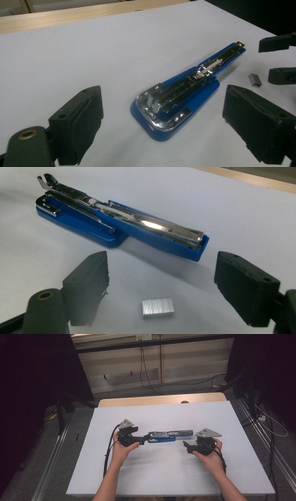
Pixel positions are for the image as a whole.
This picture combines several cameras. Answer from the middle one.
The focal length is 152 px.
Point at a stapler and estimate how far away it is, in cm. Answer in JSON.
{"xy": [122, 219], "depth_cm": 14.7}
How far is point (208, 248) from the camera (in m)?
0.168
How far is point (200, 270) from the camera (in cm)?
14.9
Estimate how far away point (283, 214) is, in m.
0.214
